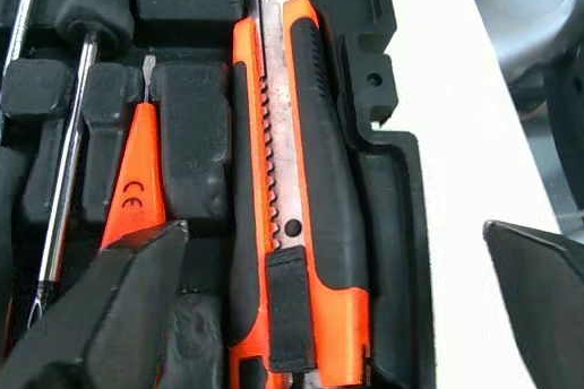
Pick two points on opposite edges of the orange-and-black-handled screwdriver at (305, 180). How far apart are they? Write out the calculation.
Physical size ≈ 3.3 cm
Opposite edges: (234, 180), (353, 180)
Size in pixels = 353 - 234 = 119 px
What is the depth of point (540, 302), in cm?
8.1
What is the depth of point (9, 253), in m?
0.11
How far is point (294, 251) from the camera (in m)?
0.11
